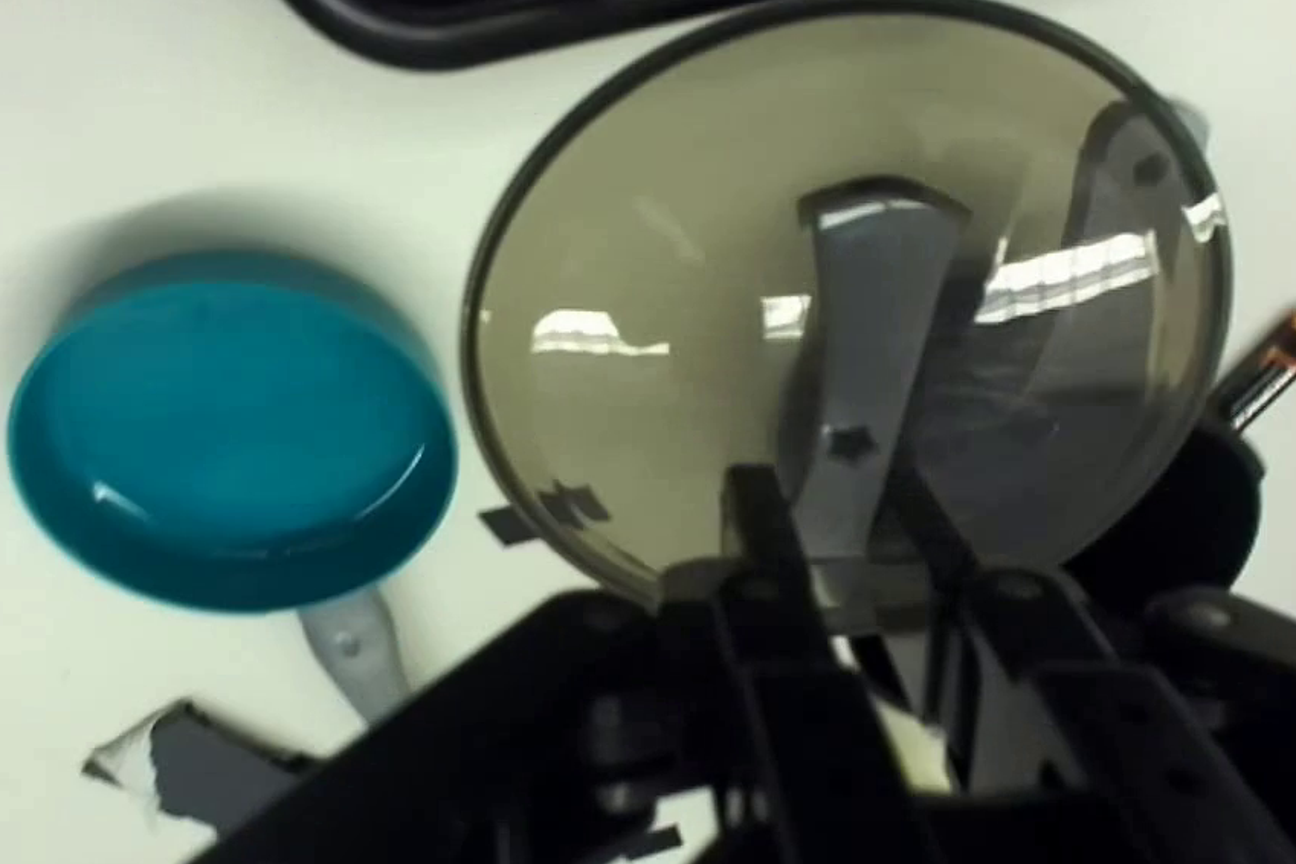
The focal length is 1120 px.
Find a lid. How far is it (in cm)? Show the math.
Position in the image: (855, 235)
Opposite edges: (466, 317), (1227, 255)
Apparent size = √((1227 - 466)² + (317 - 255)²) = 764 px
Physical size ≈ 10.9 cm
Distance from the camera = focal length · physical size / apparent size = 1120 · 10.9 / 764 = 16.0 cm
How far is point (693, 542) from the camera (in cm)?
17.8
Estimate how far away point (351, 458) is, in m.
0.338
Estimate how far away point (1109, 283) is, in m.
0.160
